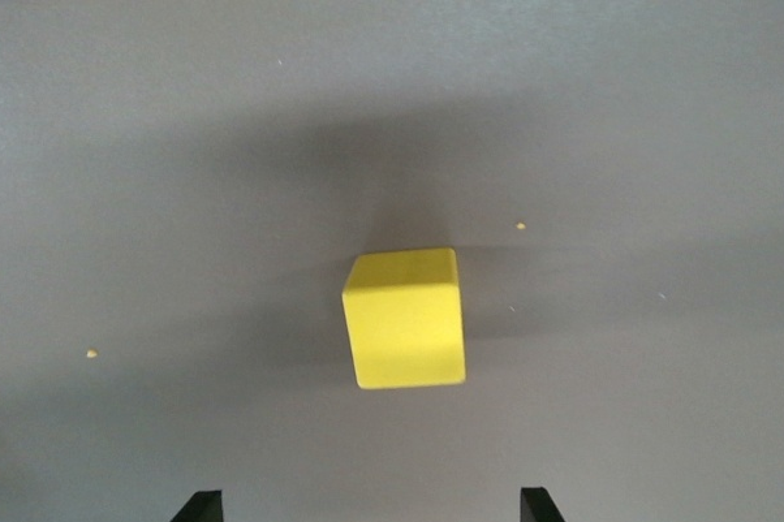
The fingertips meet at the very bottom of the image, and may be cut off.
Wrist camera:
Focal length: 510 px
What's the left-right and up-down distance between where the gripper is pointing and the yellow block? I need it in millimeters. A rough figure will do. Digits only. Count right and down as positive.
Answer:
(9, -61)
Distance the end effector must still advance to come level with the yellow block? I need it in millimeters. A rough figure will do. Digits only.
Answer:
57
